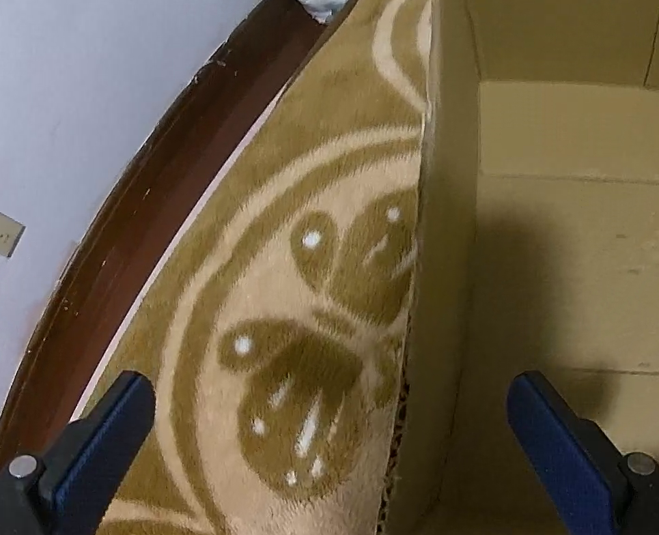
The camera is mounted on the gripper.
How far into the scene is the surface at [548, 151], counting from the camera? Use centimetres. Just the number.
20.1
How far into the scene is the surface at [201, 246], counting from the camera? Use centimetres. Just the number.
29.0
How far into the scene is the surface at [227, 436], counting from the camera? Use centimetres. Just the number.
23.1
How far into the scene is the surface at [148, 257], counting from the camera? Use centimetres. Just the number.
96.0
